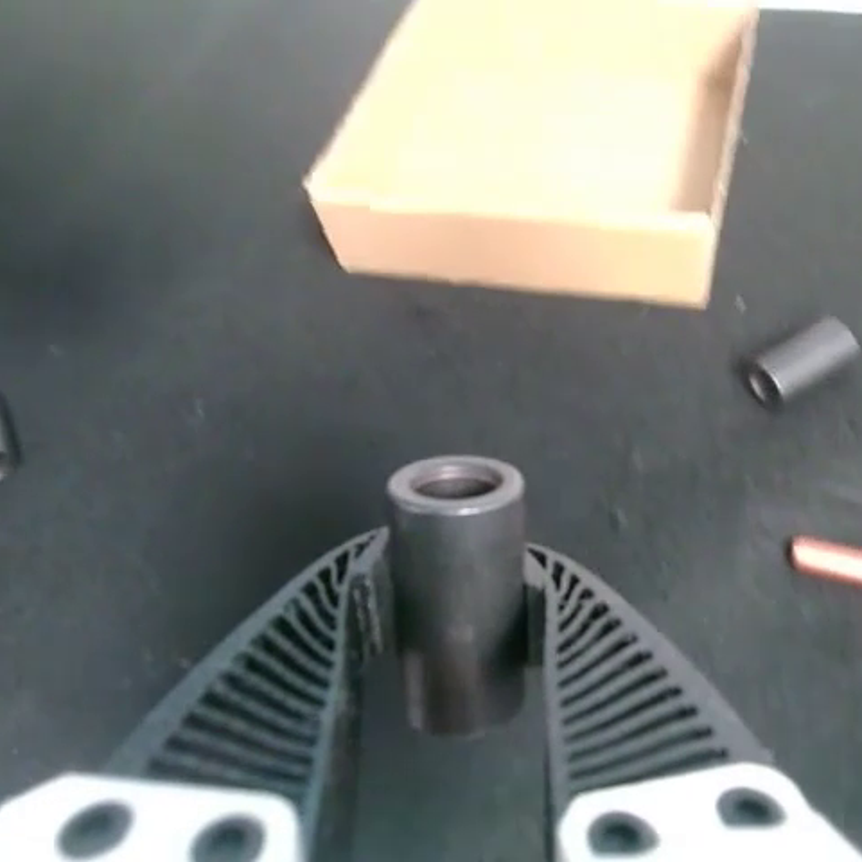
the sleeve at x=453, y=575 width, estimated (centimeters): 1.9
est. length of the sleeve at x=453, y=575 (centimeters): 4.1
